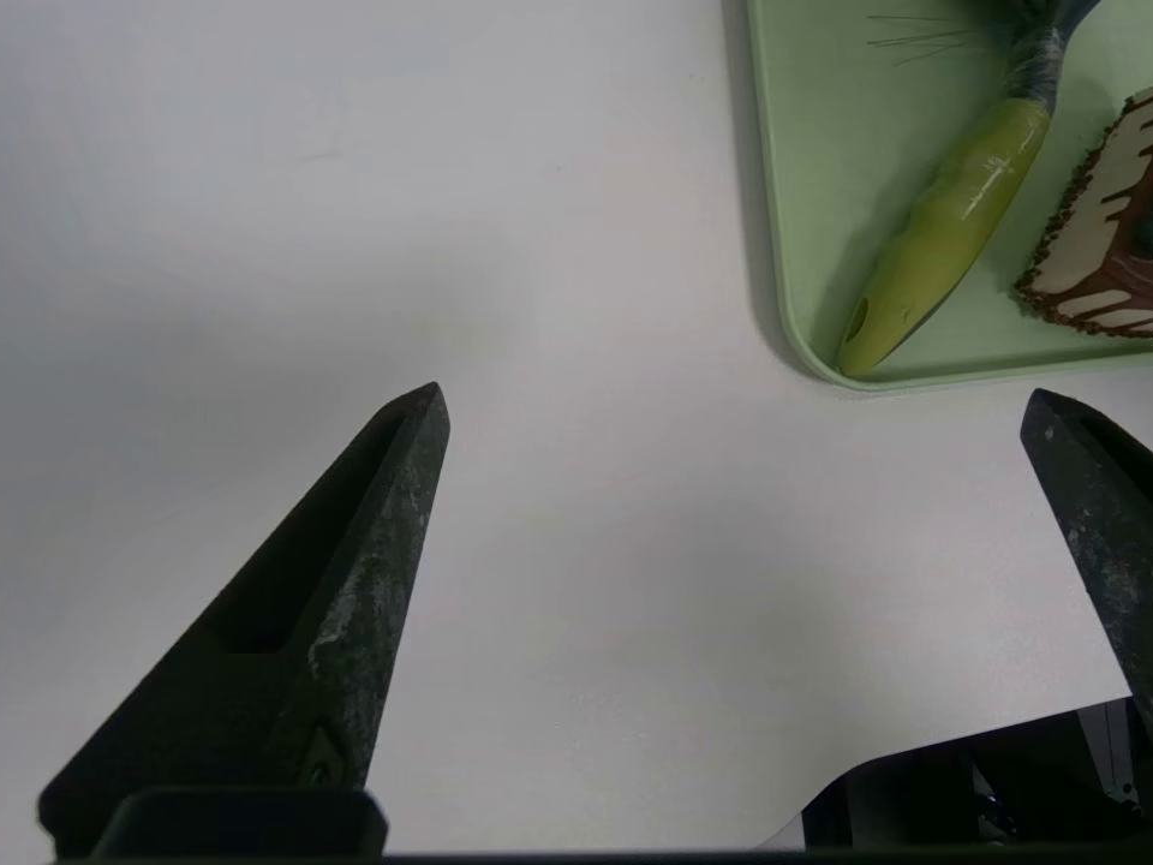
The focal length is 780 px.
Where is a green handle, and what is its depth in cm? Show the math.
Position in the image: (927, 260)
Edges: (850, 376), (1031, 101)
Span in the image = √((1031 - 850)² + (376 - 101)²) = 329 px
Actual span ≈ 11.8 cm
Distance = focal length · actual span / span in the image = 780 · 11.8 / 329 = 28.0 cm
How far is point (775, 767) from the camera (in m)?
0.29
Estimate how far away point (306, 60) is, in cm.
24.7
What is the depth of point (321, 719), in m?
0.08
